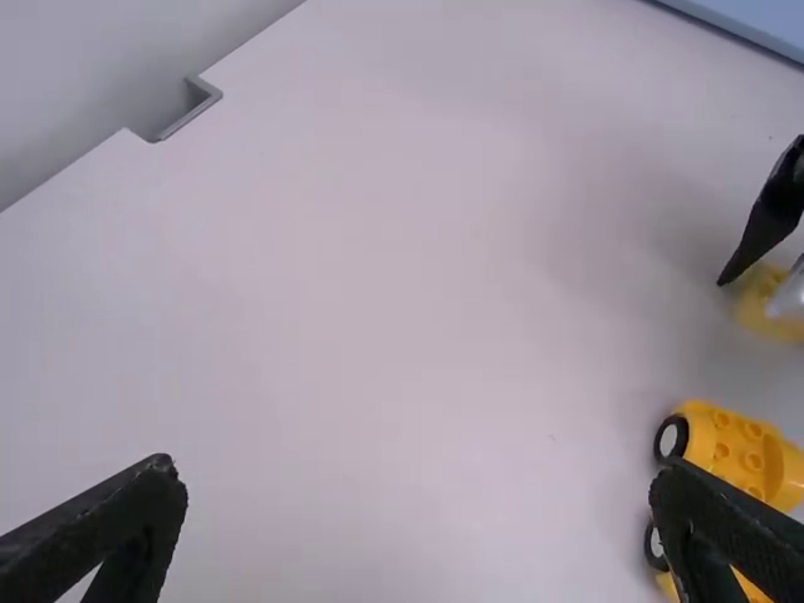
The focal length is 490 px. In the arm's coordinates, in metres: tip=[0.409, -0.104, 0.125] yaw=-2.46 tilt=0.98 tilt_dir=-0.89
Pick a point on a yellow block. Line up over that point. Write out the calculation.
Yellow block: at (760, 307)
Where the gripper would land: (412, 545)
Offset right in the image ≈ 0.216 m
Offset up in the image ≈ 0.133 m
Image right, in the arm's axes = (cos(yaw), sin(yaw)) = (cos(-2.46), sin(-2.46)) = (-0.777, -0.630)
Image up, in the arm's axes = (-sin(yaw), cos(yaw)) = (0.630, -0.777)
Move = offset right * image right + offset up * image up = 0.216 * (-0.777, -0.630) + 0.133 * (0.630, -0.777) = (-0.084, -0.239) m
New position = tip + move = (0.409, -0.104) + (-0.084, -0.239) = (0.325, -0.343) m
Distance to move = sqrt((-0.084)^2 + (-0.239)^2) = 0.253 m
Lined up to begin with (within 0.02 m)? 0.253 >= 0.02, so no
